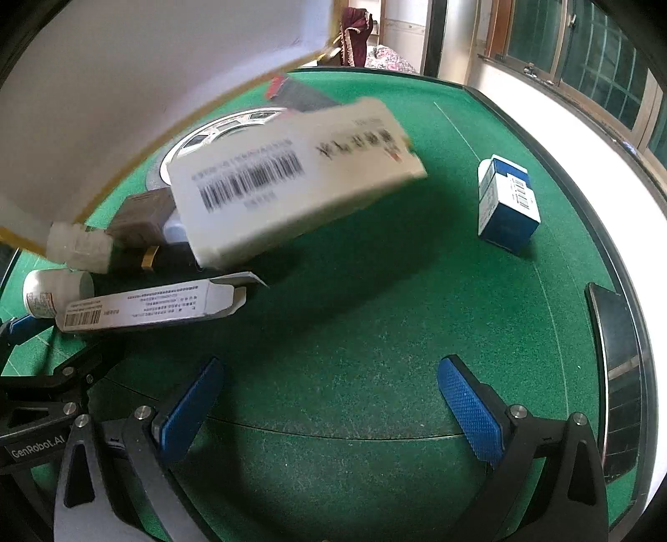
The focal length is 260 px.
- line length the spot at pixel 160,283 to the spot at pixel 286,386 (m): 0.10
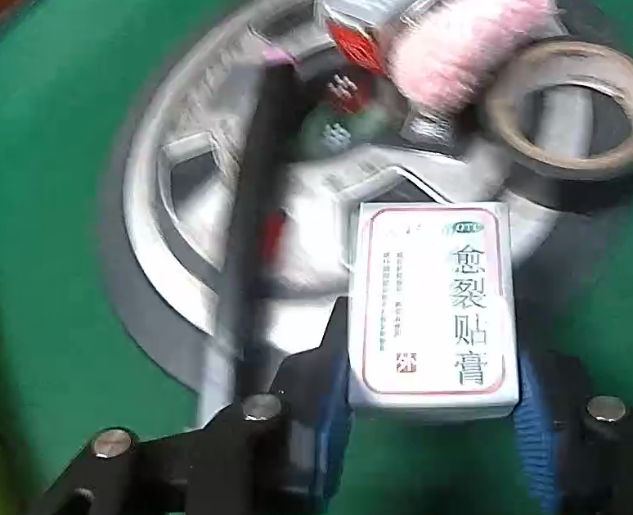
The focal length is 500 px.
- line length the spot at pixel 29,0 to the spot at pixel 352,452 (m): 0.55
